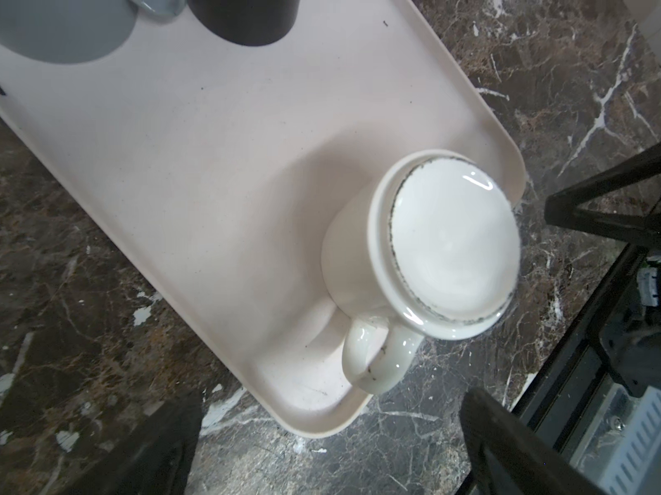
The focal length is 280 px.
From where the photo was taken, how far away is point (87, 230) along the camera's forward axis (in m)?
0.153

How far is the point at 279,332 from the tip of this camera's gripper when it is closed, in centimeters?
8.4

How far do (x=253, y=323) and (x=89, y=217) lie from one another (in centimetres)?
10.7

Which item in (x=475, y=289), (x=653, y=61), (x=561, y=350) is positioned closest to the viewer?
(x=475, y=289)

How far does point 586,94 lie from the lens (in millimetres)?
301

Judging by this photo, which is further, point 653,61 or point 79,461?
point 653,61

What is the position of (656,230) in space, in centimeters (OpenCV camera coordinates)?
(18.5, -0.9, 15.8)

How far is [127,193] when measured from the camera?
0.521ft

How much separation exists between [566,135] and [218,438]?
0.389 m

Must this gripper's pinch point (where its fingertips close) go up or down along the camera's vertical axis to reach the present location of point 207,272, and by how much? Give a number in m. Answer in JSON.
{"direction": "up", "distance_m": 0.037}

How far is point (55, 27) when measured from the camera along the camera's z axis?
143 mm

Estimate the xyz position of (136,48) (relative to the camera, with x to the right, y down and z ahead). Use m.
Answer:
(-0.120, -0.116, 0.172)

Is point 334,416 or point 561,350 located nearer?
point 334,416

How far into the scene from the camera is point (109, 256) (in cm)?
15.4

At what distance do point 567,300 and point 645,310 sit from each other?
8.1cm

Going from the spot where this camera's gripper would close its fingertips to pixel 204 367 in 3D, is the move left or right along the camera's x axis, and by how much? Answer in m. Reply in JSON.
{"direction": "left", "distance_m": 0.072}

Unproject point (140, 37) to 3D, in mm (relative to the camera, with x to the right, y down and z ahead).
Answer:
(-119, -123, 174)

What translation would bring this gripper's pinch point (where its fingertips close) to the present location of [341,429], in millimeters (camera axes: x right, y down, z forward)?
(8, 49, 69)

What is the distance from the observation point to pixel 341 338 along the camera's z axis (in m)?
0.183

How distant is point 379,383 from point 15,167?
21.7cm

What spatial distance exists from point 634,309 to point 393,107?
28.2 centimetres

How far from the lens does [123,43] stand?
0.558 ft

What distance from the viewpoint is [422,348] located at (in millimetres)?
202

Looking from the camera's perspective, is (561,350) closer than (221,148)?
No

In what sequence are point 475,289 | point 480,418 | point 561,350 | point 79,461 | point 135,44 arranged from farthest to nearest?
point 561,350 → point 135,44 → point 79,461 → point 475,289 → point 480,418

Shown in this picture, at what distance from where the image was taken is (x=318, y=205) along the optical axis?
0.192m

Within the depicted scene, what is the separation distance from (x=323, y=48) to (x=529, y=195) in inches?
8.50
